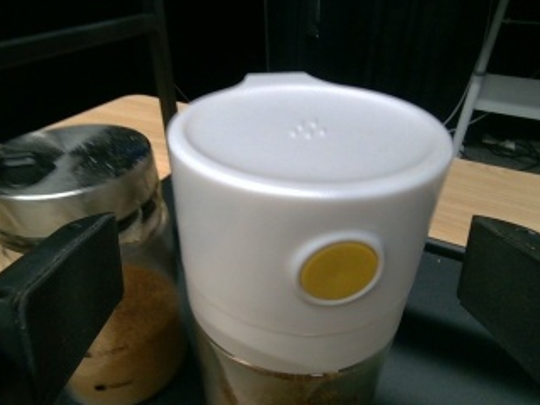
Between the surface at (97, 121) and the surface at (381, 380), the more distant from the lens is the surface at (97, 121).
The 3D distance between the surface at (381, 380) and the surface at (464, 236) comes to 13.4 centimetres.
distance from the surface at (87, 136) to the surface at (165, 224) is roughly 3.7 centimetres
In this image, the depth of the surface at (464, 236) is roughly 24.5 centimetres.
Taking depth into account, the surface at (97, 121) and the surface at (422, 278) are 38.5 centimetres apart.
